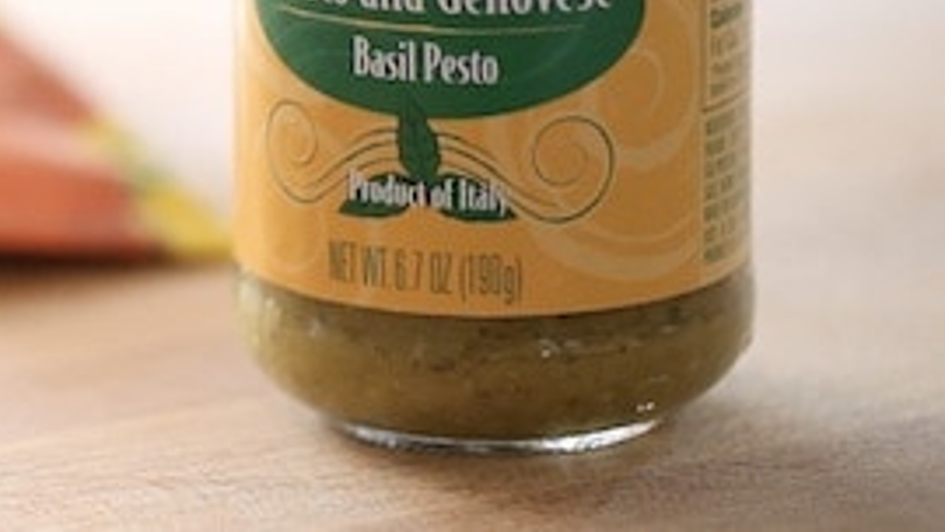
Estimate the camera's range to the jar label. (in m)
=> 0.557 meters
